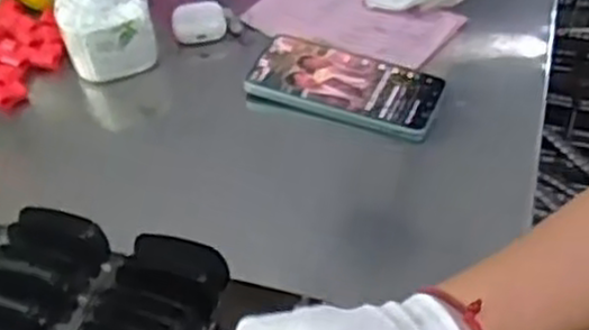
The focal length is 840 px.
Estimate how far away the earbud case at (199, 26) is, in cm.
75.8
